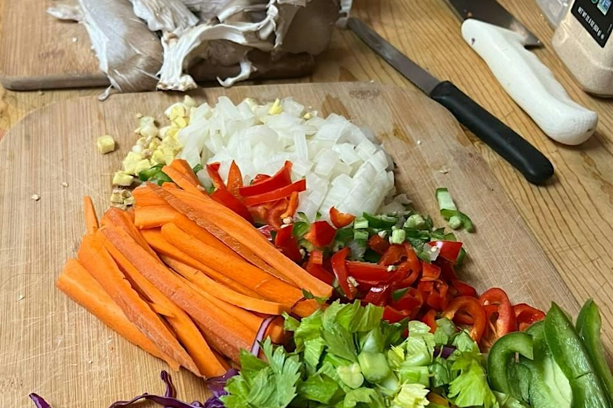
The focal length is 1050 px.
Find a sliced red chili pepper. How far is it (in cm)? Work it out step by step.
Position in the image: (275, 193)
Edge pixels: (244, 202), (306, 185)
Size in pixels = sqrt((306 - 244)^2 + (202 - 185)^2) = 64 px
Actual size ≈ 3.6 cm
Distance from the camera = focal length * actual size / size in pixels = 1050 * 3.6 / 64 = 59.1 cm
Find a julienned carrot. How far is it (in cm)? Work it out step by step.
Position in the image: (240, 237)
Edge pixels: (163, 186), (331, 295)
Size in pixels = sqrt((331 - 163)^2 + (295 - 186)^2) = 200 px
Actual size ≈ 11.0 cm
Distance from the camera = focal length * actual size / size in pixels = 1050 * 11.0 / 200 = 57.8 cm
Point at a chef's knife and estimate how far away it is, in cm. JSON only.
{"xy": [507, 49], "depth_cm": 72.8}
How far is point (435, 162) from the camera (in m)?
0.660
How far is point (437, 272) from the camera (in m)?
0.565
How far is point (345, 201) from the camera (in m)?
0.606
